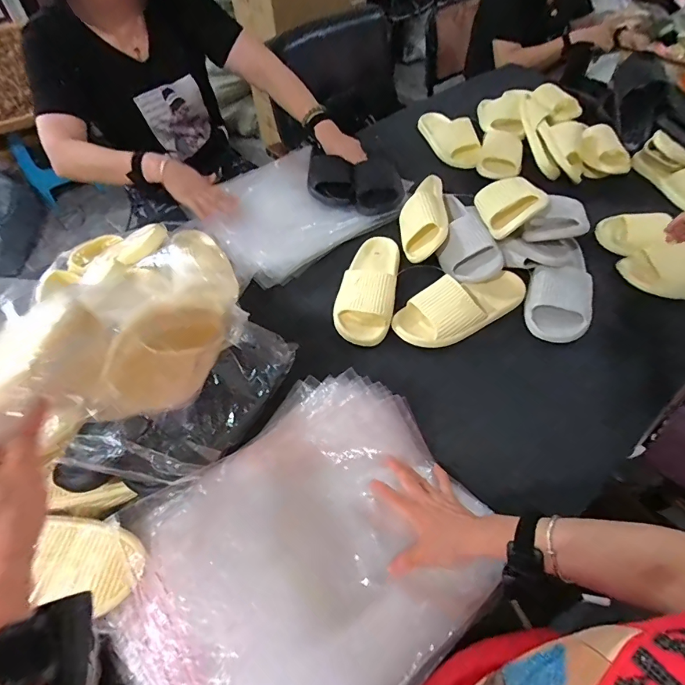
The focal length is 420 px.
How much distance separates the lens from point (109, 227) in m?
2.192

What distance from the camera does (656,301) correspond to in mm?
788

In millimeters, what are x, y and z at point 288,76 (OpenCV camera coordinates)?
(-132, -655, 1025)

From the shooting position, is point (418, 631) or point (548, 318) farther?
point (548, 318)

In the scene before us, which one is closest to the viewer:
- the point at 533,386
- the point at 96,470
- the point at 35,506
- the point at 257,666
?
the point at 35,506

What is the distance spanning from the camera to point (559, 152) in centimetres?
98.2

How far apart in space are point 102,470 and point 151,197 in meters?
0.931

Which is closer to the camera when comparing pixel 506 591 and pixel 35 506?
pixel 35 506

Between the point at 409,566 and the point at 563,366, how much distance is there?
1.489 ft

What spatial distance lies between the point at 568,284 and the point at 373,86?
112.0 centimetres

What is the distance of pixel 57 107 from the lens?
946mm

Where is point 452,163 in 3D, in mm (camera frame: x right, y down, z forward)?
(286, -469, 1088)

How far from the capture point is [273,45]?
136.6 cm

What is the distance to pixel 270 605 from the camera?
0.479 m

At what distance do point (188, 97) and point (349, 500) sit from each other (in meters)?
1.060

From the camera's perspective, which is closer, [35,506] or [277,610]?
[35,506]

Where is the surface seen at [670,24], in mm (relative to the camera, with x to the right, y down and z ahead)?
(1320, -1278, 1674)

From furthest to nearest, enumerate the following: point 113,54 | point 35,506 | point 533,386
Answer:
1. point 113,54
2. point 533,386
3. point 35,506

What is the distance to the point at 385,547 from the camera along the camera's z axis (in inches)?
19.96

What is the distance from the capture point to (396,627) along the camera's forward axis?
0.463 m

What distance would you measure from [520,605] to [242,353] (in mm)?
489

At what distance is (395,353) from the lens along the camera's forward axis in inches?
29.10

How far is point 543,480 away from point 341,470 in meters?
0.365
